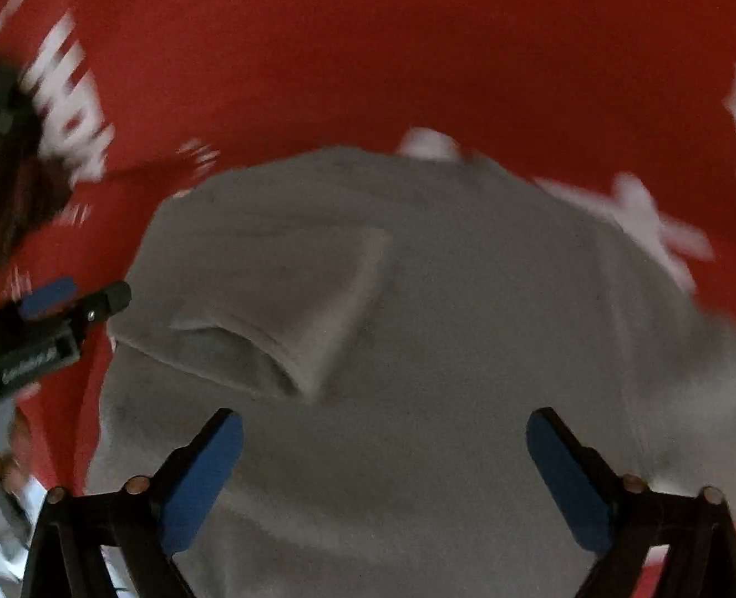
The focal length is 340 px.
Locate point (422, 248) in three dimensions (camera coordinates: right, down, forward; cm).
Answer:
(3.6, -3.4, 22.6)

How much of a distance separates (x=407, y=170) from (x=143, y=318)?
24.9cm

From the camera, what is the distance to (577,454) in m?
0.072

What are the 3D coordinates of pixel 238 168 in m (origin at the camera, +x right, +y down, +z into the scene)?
(-0.134, -0.134, 0.314)

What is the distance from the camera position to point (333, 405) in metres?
0.194

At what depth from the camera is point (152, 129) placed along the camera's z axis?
1.099 ft

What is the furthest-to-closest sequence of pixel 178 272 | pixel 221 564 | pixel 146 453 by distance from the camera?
pixel 178 272, pixel 146 453, pixel 221 564

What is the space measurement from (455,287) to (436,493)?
0.413 feet

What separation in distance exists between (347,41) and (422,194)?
0.149 metres

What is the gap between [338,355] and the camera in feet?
0.679

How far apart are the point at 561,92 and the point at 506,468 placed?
282 millimetres

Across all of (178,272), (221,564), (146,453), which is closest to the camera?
(221,564)

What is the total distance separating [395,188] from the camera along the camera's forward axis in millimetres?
252

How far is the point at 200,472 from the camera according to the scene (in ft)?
0.255

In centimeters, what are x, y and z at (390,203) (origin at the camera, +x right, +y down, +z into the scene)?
(1.6, -7.1, 24.6)

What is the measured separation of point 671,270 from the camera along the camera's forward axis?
189 millimetres

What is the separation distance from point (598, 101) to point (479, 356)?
0.774 ft

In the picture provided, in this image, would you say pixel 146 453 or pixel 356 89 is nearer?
pixel 146 453

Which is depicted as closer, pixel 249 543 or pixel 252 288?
pixel 249 543

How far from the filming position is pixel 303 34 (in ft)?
0.720

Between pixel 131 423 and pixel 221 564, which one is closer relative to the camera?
pixel 221 564

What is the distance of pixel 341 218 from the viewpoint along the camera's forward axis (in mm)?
249

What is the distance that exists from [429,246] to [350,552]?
200 millimetres
